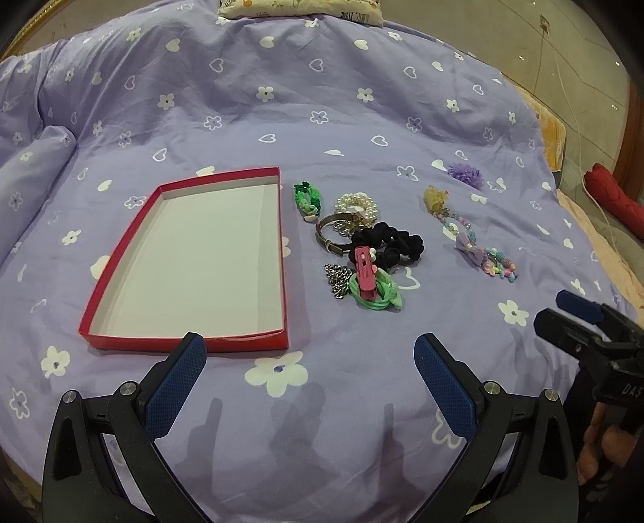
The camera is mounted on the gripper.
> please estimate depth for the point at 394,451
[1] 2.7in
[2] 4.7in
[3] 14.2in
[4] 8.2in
2
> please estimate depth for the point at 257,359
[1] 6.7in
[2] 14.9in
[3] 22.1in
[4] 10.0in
1
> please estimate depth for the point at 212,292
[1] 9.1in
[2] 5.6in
1
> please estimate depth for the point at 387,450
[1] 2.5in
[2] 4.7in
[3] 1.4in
2
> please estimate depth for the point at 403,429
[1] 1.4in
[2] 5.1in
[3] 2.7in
2
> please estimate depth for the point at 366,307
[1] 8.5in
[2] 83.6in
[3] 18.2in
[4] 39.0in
1
